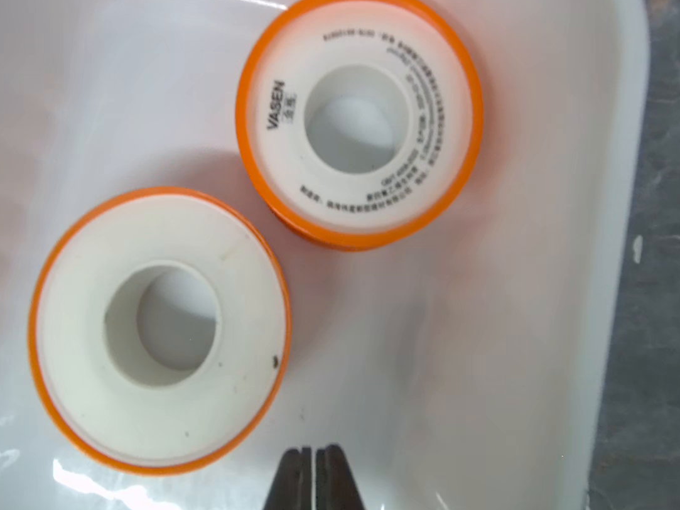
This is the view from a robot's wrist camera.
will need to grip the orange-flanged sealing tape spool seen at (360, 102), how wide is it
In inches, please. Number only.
2.8
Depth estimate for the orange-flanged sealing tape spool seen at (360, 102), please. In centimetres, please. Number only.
14.2
